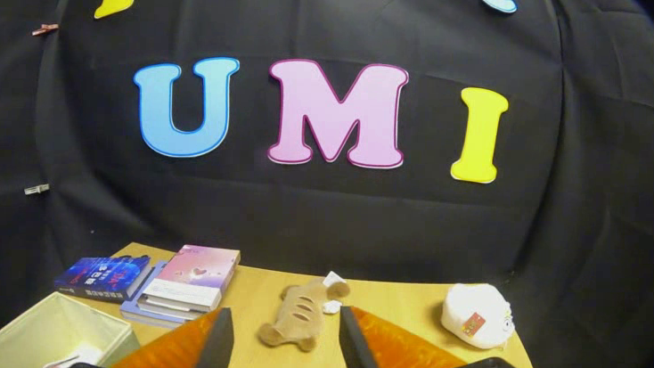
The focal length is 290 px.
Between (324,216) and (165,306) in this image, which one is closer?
(165,306)

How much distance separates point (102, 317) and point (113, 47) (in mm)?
923

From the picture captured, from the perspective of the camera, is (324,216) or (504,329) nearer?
(504,329)

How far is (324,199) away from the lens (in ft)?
2.566

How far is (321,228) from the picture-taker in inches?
31.56

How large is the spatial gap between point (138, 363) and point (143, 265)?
666 mm

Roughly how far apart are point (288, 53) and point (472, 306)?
0.790m

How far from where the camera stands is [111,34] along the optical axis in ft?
2.158

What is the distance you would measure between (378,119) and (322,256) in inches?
18.11

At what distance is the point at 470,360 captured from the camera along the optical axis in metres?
0.421

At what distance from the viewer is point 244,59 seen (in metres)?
0.691

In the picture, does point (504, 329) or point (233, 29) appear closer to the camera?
point (504, 329)

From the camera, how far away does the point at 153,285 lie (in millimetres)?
487

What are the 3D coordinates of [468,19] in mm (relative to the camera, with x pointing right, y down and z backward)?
(435, -557, -657)

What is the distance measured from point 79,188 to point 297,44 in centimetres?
93.2

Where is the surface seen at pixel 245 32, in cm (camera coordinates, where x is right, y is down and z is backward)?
(-20.5, -47.5, -67.1)

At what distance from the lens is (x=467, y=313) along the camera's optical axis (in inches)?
18.35

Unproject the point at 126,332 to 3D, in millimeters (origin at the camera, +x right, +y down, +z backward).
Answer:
(-263, 229, -273)

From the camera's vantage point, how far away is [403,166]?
761mm

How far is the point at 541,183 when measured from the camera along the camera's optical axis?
77.3 cm

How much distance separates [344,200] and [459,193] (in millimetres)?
334
